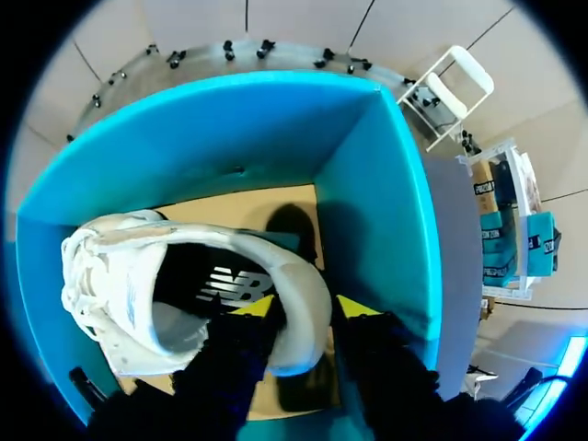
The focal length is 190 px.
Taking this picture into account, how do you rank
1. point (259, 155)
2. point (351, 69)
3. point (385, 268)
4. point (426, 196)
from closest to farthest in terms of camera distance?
point (426, 196), point (385, 268), point (259, 155), point (351, 69)

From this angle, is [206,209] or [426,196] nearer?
[426,196]

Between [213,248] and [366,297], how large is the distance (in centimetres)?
11.1

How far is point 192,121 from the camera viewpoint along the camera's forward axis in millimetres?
72

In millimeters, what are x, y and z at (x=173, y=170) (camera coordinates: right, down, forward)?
(-83, -34, 111)

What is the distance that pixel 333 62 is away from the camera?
1207 mm

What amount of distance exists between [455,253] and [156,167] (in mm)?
370

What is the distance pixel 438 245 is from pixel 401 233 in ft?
0.057

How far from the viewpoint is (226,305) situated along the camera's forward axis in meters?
0.131

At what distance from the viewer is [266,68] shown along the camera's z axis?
112.1 cm

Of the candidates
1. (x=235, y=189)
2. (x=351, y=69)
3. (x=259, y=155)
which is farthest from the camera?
(x=351, y=69)

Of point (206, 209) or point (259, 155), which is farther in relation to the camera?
point (206, 209)

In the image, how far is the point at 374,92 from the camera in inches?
2.61

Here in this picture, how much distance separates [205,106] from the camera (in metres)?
0.065

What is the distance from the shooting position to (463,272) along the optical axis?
218 millimetres

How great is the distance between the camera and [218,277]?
0.434ft

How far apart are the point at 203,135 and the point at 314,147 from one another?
6.9 cm

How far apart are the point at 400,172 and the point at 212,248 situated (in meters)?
0.127

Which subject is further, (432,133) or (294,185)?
(432,133)

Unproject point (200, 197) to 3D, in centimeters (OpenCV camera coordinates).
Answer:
(-9.4, -2.3, 17.6)

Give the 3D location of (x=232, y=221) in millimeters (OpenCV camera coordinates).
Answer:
(-60, 1, 181)

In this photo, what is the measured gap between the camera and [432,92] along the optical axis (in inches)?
47.73
